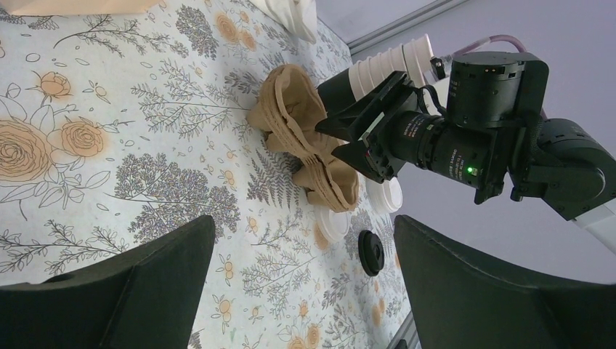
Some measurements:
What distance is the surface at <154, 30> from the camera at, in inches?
11.8 in

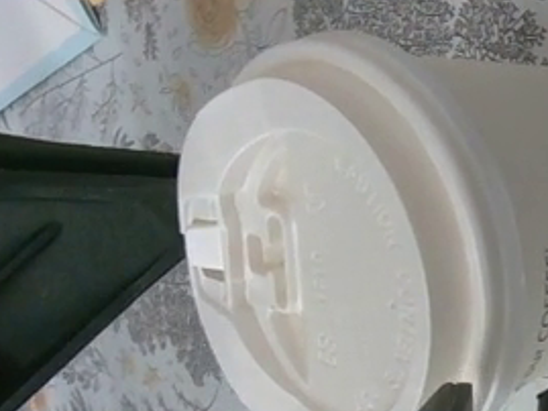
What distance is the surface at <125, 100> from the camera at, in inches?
19.7 in

